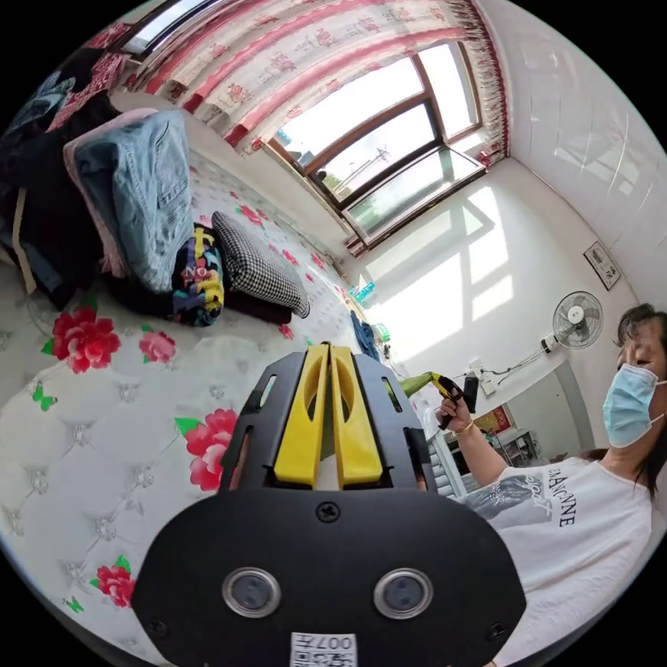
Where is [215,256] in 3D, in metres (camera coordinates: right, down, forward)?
(-0.397, -0.262, 0.634)

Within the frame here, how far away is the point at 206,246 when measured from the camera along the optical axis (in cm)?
61.6

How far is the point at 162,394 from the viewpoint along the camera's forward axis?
1.332 ft

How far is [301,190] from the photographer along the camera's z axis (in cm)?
193.3

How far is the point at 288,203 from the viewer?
2.004 meters

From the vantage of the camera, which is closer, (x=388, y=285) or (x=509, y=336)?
(x=509, y=336)

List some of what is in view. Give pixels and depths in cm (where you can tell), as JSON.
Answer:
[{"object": "wall fan", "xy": [577, 319]}, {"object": "bright multicoloured garment", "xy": [199, 278], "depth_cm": 55.1}, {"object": "curtained window", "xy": [381, 140]}, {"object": "green vest", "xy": [416, 384]}]

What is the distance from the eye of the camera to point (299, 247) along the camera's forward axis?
2070mm

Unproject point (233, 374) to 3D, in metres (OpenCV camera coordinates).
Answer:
(-0.319, 0.128, 0.632)

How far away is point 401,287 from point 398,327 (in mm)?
507

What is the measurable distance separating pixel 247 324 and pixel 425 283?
2.253m

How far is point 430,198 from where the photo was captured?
2273mm

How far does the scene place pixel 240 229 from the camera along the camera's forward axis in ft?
2.391

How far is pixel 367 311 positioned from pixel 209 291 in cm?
229.7

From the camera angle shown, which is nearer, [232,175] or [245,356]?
[245,356]

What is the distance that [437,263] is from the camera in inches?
93.40

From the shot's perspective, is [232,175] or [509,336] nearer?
[232,175]

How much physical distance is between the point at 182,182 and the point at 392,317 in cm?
250.5
